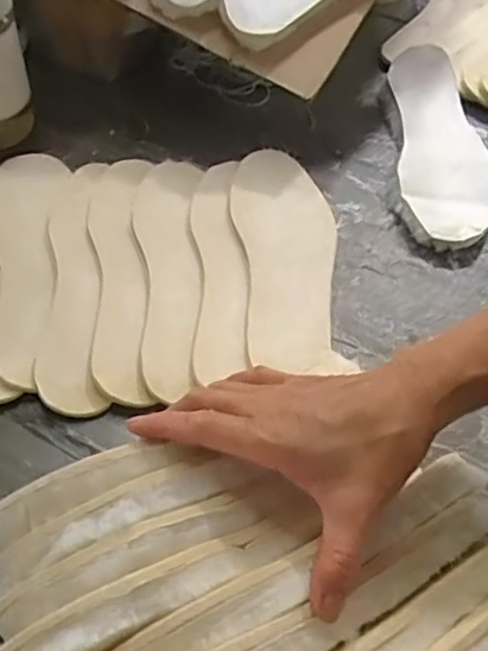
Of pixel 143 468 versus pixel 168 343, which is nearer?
pixel 143 468

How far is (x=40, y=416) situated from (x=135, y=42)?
42.5cm

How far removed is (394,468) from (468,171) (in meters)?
0.401

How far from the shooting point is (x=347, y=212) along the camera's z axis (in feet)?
1.983

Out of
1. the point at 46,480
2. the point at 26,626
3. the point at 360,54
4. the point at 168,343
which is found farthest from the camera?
the point at 360,54

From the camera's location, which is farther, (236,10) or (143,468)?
(236,10)

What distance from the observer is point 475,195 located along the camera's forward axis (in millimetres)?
607

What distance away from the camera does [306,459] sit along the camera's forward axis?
0.326 metres

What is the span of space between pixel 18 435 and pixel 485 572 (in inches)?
12.11

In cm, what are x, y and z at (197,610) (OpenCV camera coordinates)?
(-2.2, 13.3, 30.5)

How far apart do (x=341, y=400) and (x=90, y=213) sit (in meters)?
0.326

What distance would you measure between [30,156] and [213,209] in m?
0.174

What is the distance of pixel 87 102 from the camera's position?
0.655 meters

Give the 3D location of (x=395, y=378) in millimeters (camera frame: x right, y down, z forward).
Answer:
(76, 27, 338)

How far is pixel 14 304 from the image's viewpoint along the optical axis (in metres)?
0.512

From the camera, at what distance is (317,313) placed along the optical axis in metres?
0.531

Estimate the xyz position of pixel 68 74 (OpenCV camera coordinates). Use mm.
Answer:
(-172, -244, 661)

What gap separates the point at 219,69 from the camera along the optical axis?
0.705m

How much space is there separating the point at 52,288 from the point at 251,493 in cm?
26.6

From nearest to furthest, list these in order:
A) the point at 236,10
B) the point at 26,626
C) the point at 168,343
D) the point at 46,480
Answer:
the point at 26,626 < the point at 46,480 < the point at 168,343 < the point at 236,10

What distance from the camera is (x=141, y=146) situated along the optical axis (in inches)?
25.58

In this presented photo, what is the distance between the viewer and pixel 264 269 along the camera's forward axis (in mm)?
549

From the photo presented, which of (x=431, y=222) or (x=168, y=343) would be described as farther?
(x=431, y=222)
